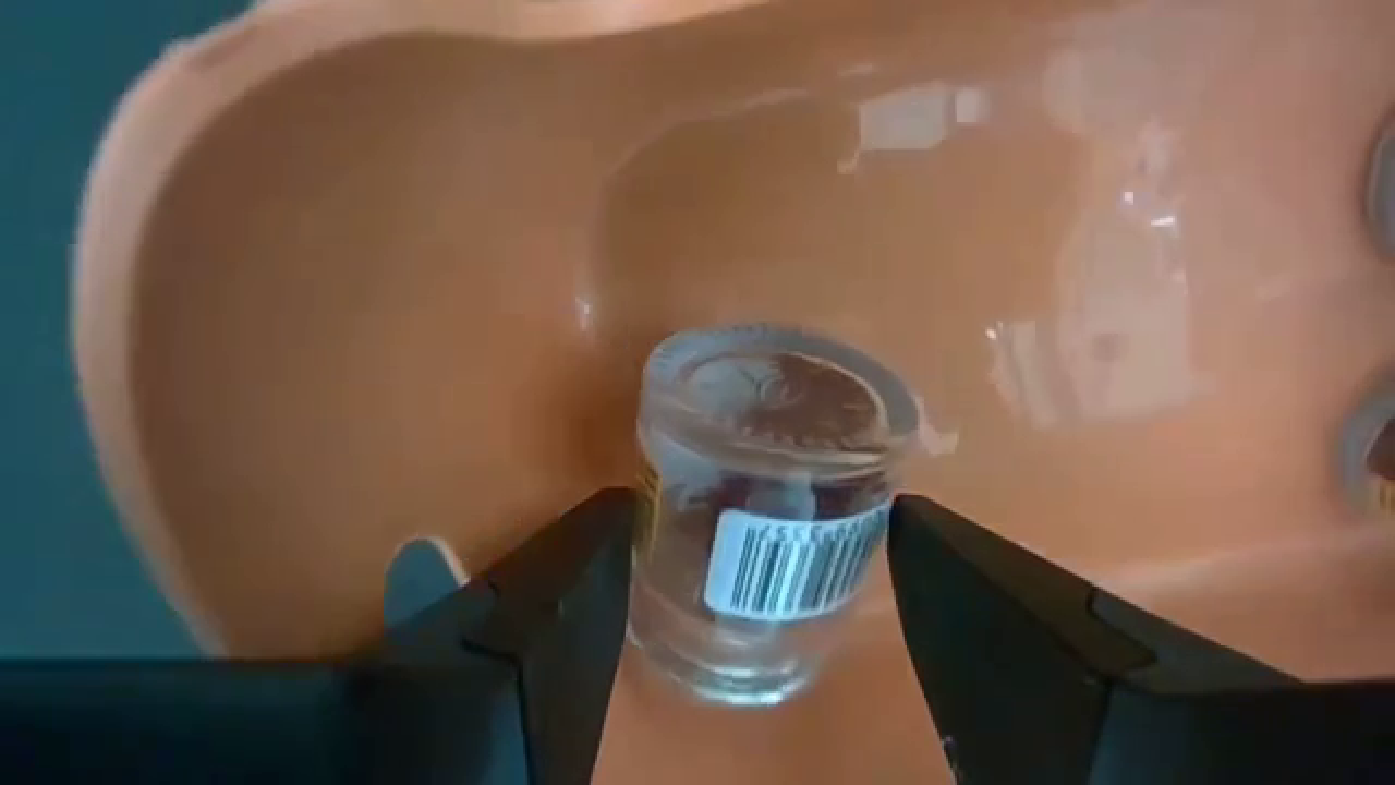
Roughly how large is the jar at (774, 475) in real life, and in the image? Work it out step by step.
Physical span: about 5.9 cm
Edges: (762, 704), (782, 330)
Span in the image = sqrt((782 - 762)^2 + (704 - 330)^2) = 375 px
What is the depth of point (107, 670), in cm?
3.5
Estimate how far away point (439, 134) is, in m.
0.093
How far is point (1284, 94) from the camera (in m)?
0.102
